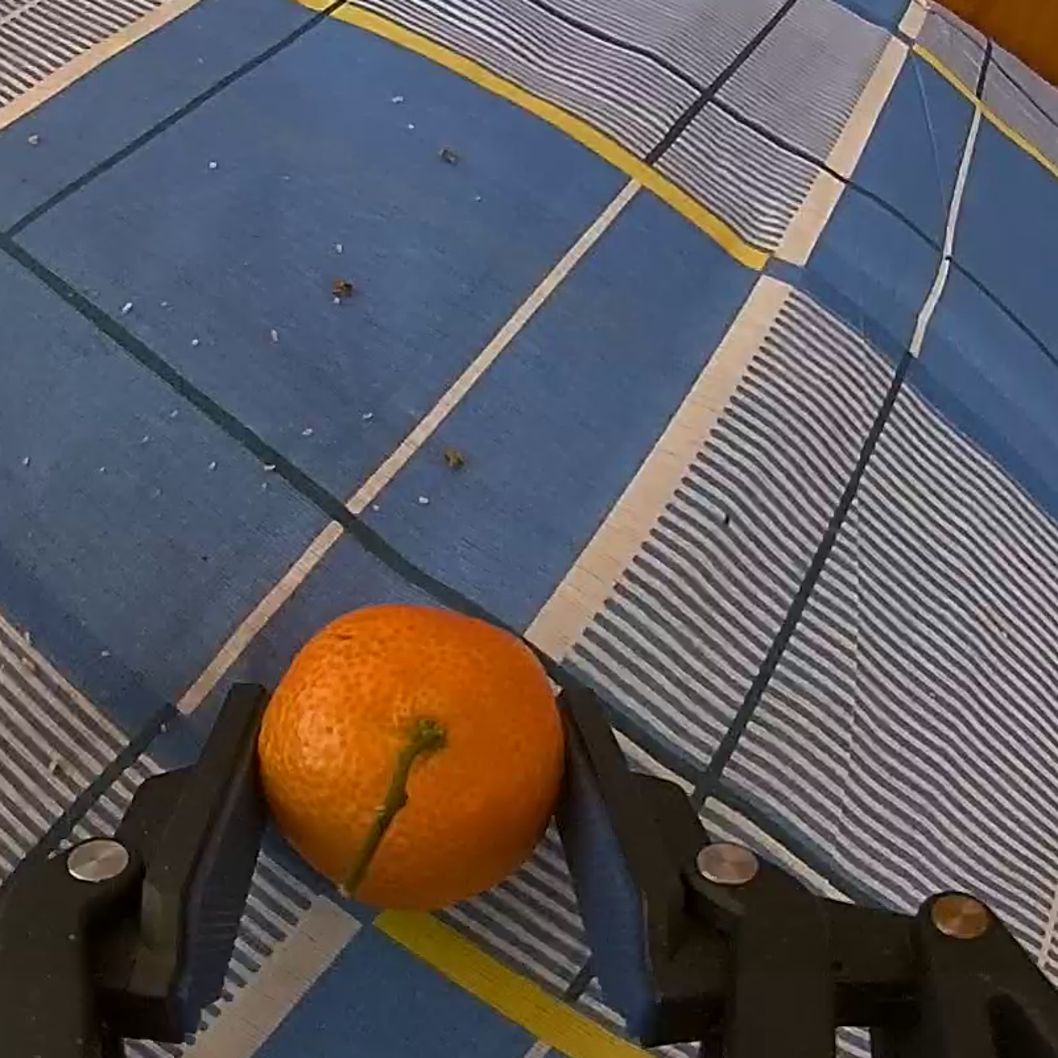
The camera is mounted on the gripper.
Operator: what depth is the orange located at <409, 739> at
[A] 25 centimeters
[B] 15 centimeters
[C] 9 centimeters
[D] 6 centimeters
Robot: C
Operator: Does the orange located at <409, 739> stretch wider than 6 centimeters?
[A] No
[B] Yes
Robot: A
